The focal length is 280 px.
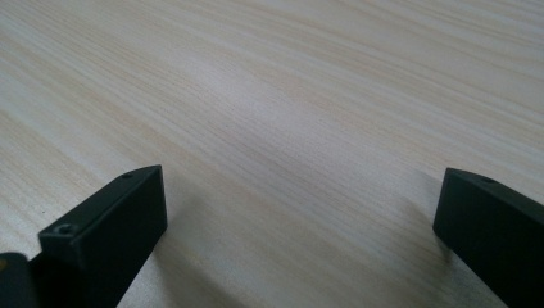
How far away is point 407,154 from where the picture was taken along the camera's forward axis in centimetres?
11.1

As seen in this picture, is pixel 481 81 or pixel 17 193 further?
pixel 481 81

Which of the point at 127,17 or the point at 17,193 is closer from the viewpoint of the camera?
the point at 17,193

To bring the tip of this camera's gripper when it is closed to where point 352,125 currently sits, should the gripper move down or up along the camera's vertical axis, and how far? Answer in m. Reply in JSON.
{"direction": "up", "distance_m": 0.019}

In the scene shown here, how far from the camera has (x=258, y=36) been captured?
141mm

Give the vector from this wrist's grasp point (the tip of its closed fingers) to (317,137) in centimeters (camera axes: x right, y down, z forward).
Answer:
(1.0, -1.3, 0.2)

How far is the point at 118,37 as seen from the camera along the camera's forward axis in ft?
0.464

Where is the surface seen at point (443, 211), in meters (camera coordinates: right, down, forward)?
(0.051, 0.017, 0.082)

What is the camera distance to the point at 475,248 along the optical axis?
7.1 centimetres

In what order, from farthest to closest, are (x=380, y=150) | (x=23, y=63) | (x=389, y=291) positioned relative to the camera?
(x=23, y=63) → (x=380, y=150) → (x=389, y=291)

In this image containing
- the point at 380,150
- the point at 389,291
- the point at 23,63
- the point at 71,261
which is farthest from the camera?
the point at 23,63

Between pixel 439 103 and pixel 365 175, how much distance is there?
0.166 feet

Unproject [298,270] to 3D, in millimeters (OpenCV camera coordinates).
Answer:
(9, 39, 93)

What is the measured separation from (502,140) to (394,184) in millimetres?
51

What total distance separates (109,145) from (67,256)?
0.074 metres

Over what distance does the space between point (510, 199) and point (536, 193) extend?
0.057 m

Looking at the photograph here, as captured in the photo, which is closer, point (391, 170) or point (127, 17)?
point (391, 170)

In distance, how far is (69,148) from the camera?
11.3cm

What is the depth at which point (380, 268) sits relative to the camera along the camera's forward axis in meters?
0.092

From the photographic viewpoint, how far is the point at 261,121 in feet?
0.388

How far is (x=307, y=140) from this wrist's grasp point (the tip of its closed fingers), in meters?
0.013

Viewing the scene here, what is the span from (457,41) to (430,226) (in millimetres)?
98

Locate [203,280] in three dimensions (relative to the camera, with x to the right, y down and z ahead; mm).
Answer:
(-22, 42, 91)

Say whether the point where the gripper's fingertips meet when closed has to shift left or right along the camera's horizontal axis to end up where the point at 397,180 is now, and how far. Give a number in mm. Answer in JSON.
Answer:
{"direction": "right", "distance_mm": 39}

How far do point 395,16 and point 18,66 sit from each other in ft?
0.625

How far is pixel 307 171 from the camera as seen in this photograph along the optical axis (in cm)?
10.8

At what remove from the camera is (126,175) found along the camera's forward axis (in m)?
0.075
